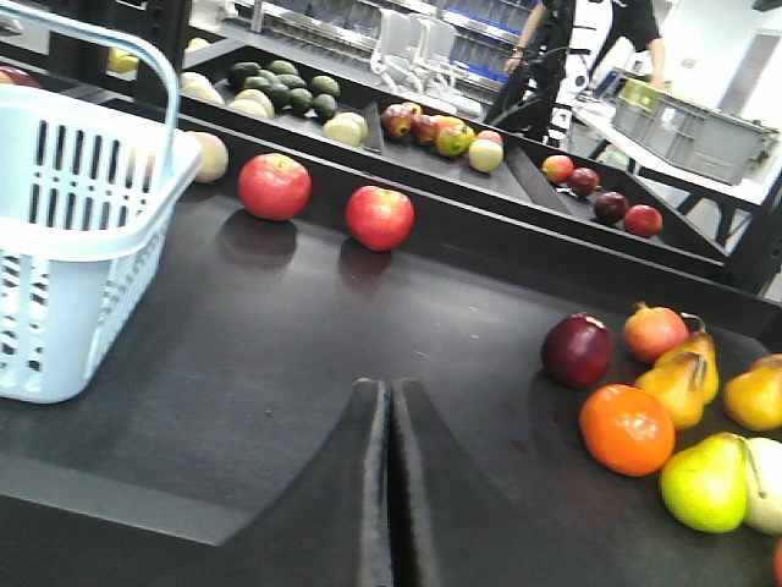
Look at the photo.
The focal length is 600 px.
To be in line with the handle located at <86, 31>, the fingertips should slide 20 cm to the left.
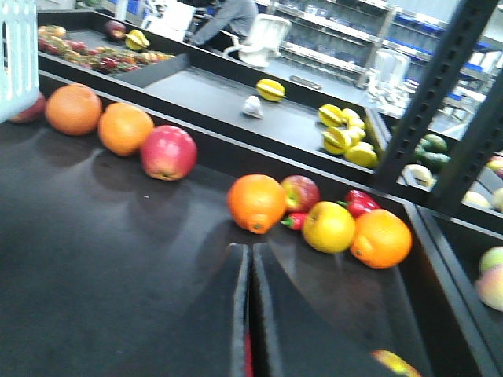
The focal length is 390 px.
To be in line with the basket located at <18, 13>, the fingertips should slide 25 cm to the left.
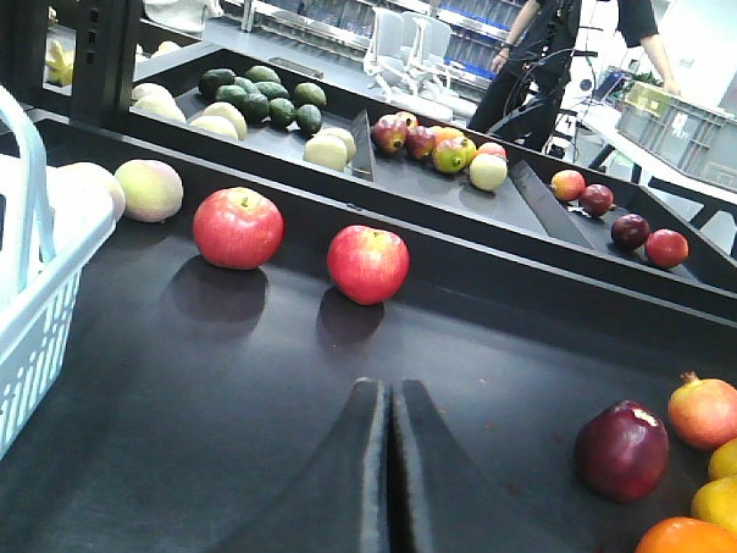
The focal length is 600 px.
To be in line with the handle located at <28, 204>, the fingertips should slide 17 cm to the left.
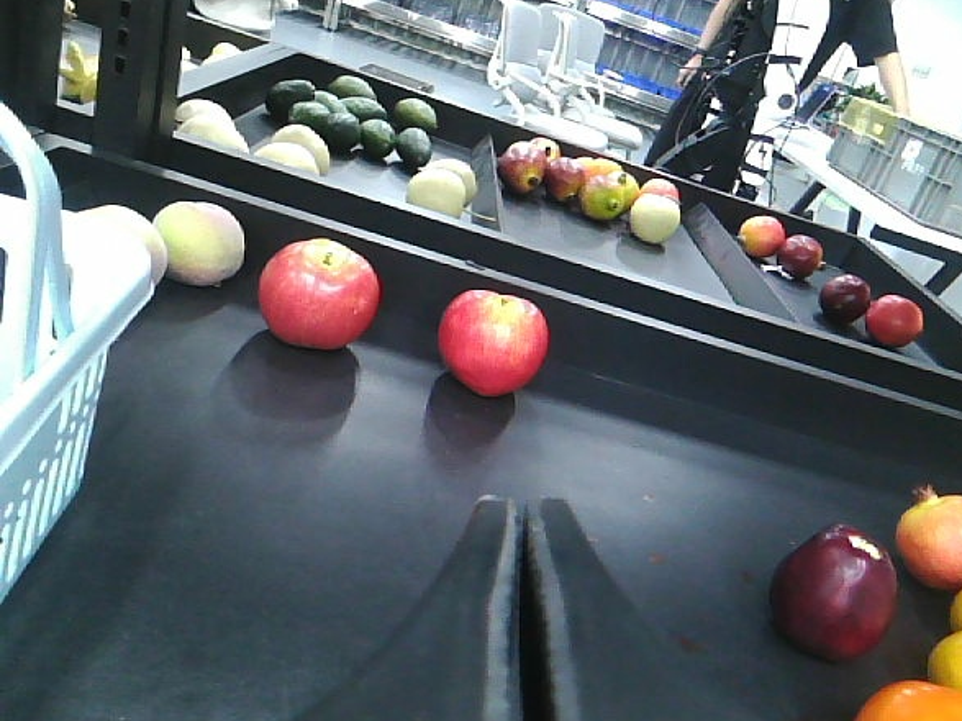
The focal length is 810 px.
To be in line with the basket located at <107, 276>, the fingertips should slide 20 cm to the left.
